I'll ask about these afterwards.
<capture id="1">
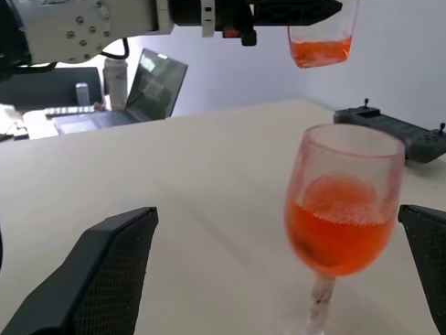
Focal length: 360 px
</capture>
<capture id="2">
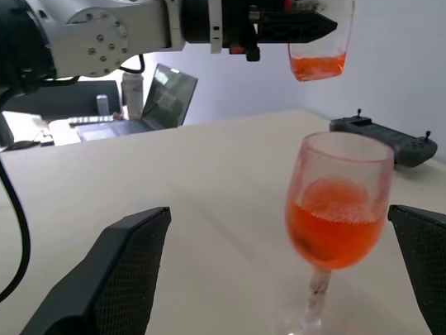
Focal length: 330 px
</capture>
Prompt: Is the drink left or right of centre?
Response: Right.

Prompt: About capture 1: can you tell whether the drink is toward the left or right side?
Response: Right.

